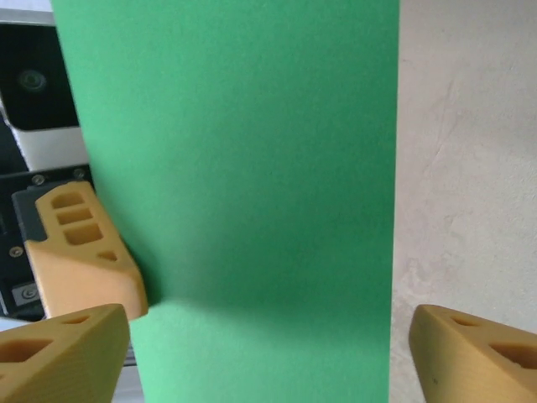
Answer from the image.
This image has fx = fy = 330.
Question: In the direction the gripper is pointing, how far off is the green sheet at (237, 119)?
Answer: 0.3 in

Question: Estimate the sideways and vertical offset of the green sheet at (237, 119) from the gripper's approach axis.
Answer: 0.3 in left; 2.1 in up

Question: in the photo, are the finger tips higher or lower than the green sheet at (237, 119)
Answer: lower

